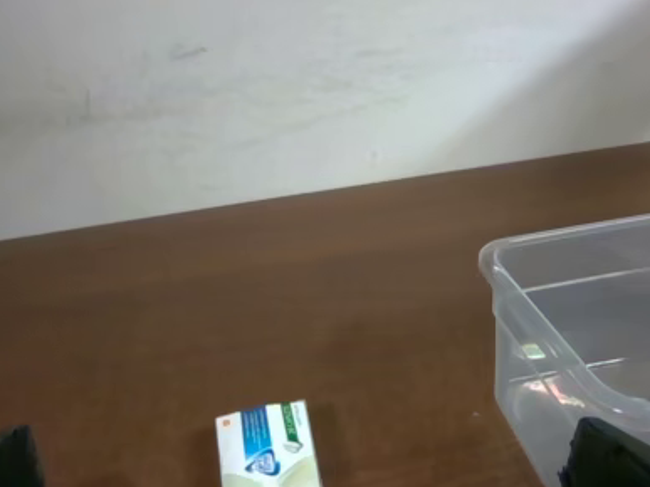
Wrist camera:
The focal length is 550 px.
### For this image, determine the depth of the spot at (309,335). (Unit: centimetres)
around 39.7 cm

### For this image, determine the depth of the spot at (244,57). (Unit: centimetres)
around 54.5 cm

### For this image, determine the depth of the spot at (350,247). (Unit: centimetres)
around 50.5 cm

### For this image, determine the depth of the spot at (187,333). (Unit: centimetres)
around 41.1 cm

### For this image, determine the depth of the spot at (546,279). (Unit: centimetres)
around 30.2 cm

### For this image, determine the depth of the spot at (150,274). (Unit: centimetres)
around 49.3 cm

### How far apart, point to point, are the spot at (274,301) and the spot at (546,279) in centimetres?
around 21.3 cm

